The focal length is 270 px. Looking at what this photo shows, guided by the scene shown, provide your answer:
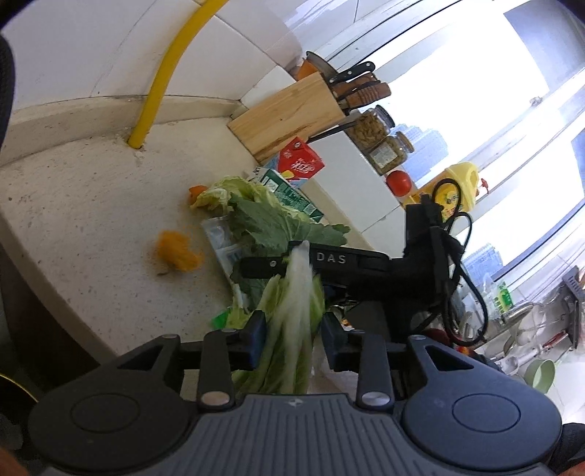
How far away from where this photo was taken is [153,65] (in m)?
0.210

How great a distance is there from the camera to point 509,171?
25.41 inches

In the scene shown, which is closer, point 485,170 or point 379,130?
point 379,130

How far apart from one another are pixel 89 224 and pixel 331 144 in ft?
1.771

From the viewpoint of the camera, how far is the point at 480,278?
865 mm

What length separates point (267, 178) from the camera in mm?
378

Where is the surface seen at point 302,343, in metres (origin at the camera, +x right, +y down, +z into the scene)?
(0.003, 0.042, 0.121)

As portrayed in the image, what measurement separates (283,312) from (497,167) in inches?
34.89

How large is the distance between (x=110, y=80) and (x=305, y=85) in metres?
0.366

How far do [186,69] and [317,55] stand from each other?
1.149 feet

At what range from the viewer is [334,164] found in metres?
0.611

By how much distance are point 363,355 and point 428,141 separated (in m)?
0.788

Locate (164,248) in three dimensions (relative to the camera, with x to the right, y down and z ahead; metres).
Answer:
(-0.106, -0.004, 0.203)

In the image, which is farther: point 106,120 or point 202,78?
point 202,78

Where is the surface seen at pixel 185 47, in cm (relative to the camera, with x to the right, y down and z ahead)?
(-11.1, -20.8, 20.0)

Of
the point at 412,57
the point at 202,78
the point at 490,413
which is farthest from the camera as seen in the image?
the point at 412,57

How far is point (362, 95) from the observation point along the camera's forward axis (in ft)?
1.398

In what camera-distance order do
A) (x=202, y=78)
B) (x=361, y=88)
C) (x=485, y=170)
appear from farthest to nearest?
(x=485, y=170) > (x=361, y=88) > (x=202, y=78)

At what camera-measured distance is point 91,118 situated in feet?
0.596

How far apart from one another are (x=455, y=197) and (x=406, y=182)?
0.442 ft

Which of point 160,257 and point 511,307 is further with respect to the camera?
point 511,307

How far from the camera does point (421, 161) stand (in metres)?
0.712

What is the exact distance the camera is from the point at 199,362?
0.087 m
